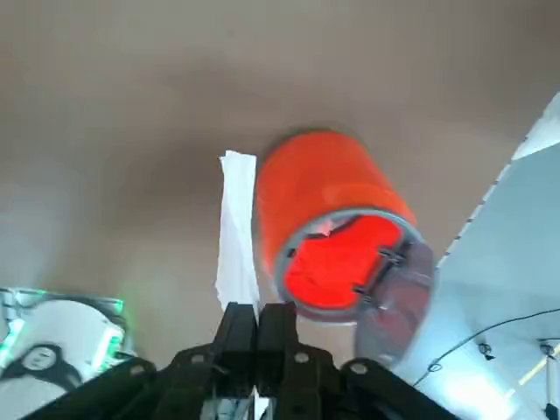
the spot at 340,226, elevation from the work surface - 2.3 centimetres
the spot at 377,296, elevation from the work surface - 20.5 centimetres
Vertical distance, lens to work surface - 46.8 centimetres
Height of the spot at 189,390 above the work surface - 41.8 centimetres
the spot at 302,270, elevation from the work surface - 10.6 centimetres
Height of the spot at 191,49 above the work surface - 0.0 centimetres
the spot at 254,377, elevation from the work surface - 40.1 centimetres
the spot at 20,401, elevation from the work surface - 16.9 centimetres
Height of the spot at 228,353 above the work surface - 39.9 centimetres
